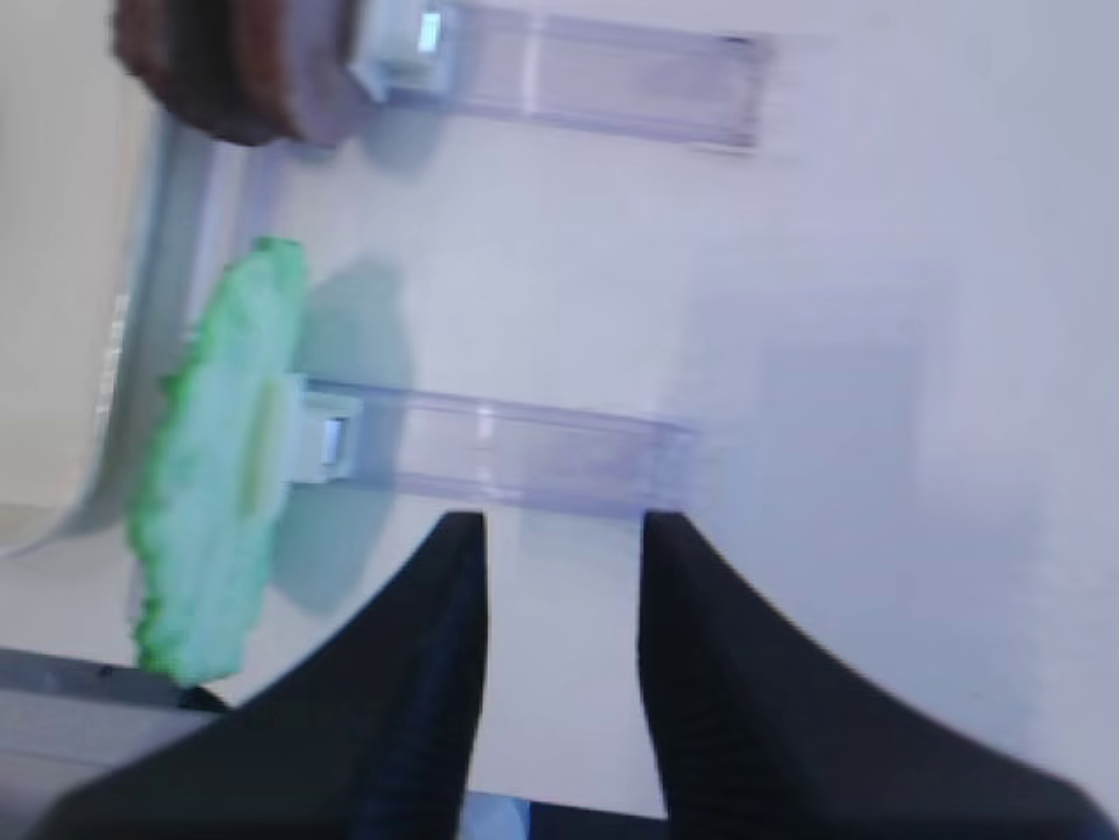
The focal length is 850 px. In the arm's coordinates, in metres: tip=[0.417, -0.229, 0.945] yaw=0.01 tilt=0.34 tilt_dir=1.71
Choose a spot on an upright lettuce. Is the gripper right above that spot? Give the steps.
Upright lettuce: pixel (219, 462)
Going straight down, the gripper lands at: (581, 470)
Error right in the picture ≈ -0.088 m
Error up in the picture ≈ 0.011 m
Picture right, in the arm's axes = (cos(yaw), sin(yaw)) = (cos(0.01), sin(0.01)) = (1.000, 0.010)
Picture up, in the arm's axes = (-sin(yaw), cos(yaw)) = (-0.010, 1.000)
Move = error right * picture right + error up * picture up = -0.088 * (1.000, 0.010) + 0.011 * (-0.010, 1.000) = (-0.088, 0.010) m
New position = tip + move = (0.417, -0.229) + (-0.088, 0.010) = (0.329, -0.219) m
Length of the move = sqrt((-0.088)^2 + 0.010^2) = 0.089 m
Lined up (within 0.02 m)? 0.089 >= 0.02, so no
